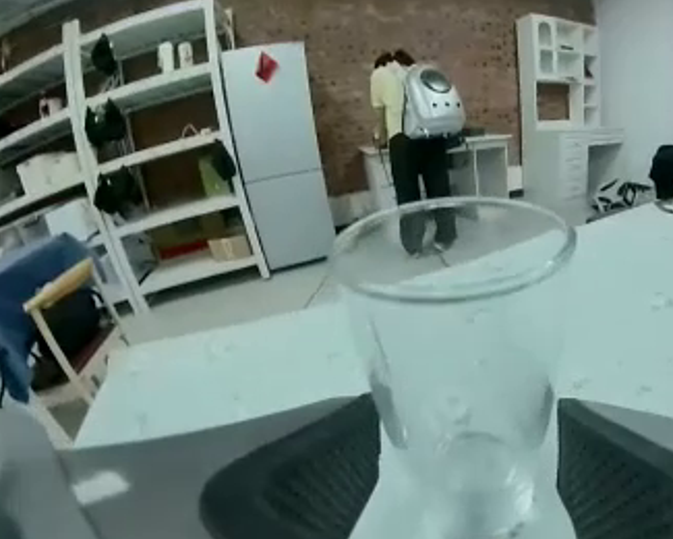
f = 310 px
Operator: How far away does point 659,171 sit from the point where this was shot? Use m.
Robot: about 1.620 m
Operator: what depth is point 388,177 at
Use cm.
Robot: about 229.6 cm
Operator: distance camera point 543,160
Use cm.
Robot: about 234.1 cm
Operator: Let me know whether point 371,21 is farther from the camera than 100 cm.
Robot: yes
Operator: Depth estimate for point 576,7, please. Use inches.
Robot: about 79.9 in
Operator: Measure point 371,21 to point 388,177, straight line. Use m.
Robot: about 1.365 m
